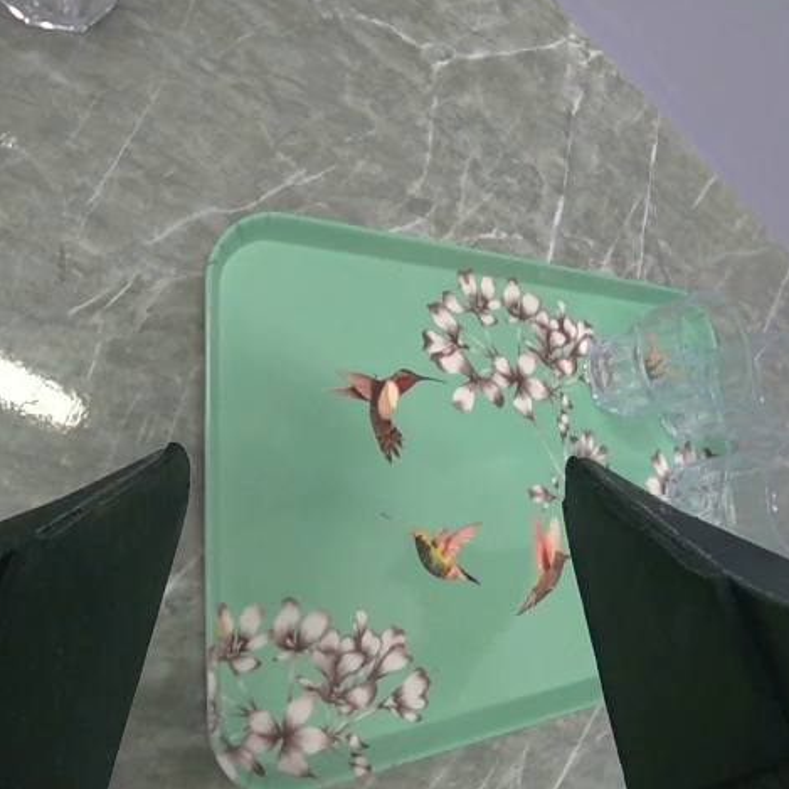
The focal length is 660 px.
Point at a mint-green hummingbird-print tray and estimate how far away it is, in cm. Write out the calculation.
Location: (381, 503)
Edge pixels: (452, 246), (452, 747)
Size in the image = 747 - 246 = 501 px
True size ≈ 31.1 cm
Depth = focal length × true size / size in the image = 660 × 31.1 / 501 = 41.0 cm
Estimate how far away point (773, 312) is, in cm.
67.2
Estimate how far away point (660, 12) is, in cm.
54.4
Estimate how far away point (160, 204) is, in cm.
35.4
